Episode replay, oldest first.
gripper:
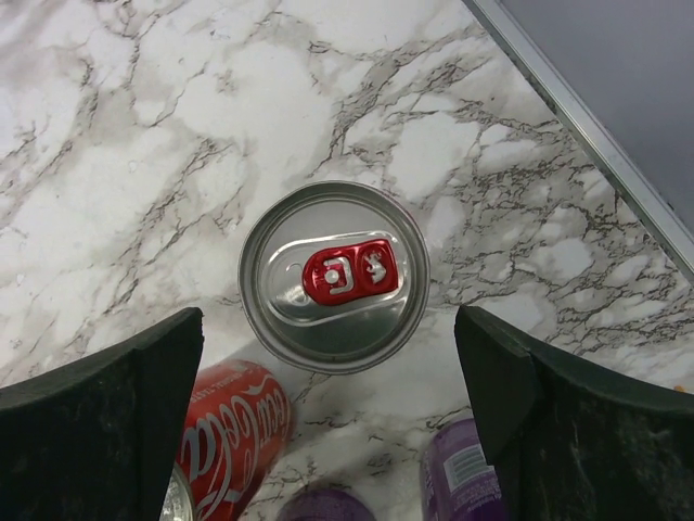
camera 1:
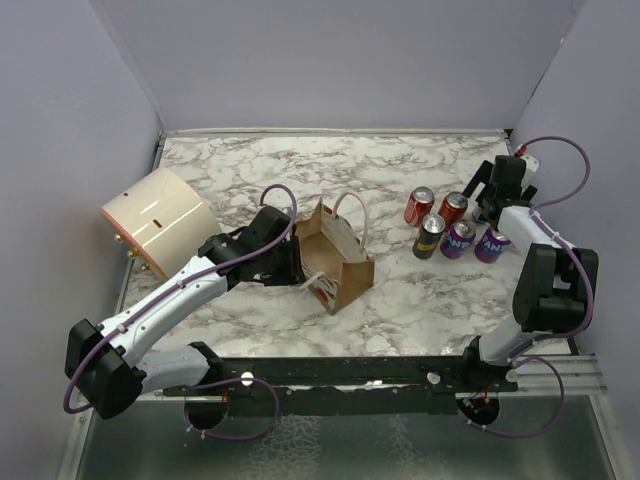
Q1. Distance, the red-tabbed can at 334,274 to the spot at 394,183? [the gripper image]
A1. 15 cm

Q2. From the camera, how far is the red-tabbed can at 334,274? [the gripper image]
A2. 11 cm

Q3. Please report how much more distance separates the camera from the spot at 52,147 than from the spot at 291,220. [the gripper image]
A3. 16 cm

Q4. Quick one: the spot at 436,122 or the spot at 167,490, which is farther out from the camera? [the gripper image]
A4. The spot at 436,122

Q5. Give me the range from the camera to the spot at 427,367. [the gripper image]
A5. 24 cm

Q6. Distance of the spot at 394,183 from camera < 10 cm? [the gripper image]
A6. No

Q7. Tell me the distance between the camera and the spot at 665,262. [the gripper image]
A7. 23 cm

